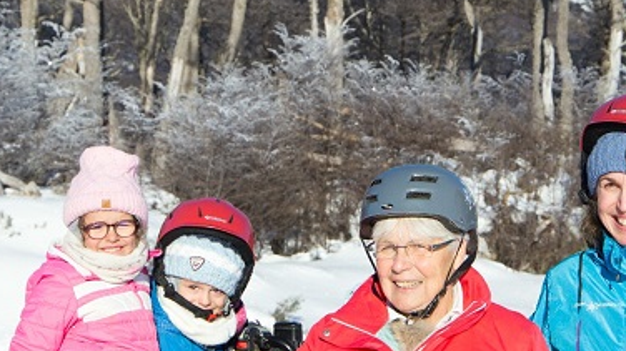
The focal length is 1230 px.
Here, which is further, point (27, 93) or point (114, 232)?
point (27, 93)

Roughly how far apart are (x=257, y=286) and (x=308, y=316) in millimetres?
1180

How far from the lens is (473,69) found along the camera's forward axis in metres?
36.8

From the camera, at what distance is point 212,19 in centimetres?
4348

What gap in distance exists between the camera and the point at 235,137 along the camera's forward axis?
20.7 m

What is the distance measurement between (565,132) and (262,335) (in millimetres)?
17338

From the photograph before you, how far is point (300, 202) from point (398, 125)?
9.00 feet

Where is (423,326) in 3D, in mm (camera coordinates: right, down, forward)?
(275, 376, 3037)

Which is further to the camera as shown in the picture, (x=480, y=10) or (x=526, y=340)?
(x=480, y=10)

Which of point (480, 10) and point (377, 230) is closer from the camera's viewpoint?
point (377, 230)

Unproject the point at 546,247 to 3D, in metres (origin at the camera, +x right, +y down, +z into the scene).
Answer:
(3.66, 1.12, 19.09)

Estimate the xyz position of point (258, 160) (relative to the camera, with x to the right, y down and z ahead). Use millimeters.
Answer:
(-891, -247, 20208)

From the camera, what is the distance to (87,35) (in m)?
25.0

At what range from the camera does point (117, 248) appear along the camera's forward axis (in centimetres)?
436

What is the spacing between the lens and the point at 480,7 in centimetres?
3819

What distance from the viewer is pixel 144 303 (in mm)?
4220

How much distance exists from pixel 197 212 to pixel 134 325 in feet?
1.59

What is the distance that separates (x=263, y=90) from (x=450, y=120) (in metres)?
3.61

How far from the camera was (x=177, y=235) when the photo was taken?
170 inches

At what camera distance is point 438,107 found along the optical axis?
22298mm

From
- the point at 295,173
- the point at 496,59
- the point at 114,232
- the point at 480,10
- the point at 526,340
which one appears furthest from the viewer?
the point at 496,59

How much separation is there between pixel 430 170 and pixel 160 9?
3743cm

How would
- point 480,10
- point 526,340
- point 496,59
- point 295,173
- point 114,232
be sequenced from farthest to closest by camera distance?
point 496,59 > point 480,10 > point 295,173 > point 114,232 > point 526,340
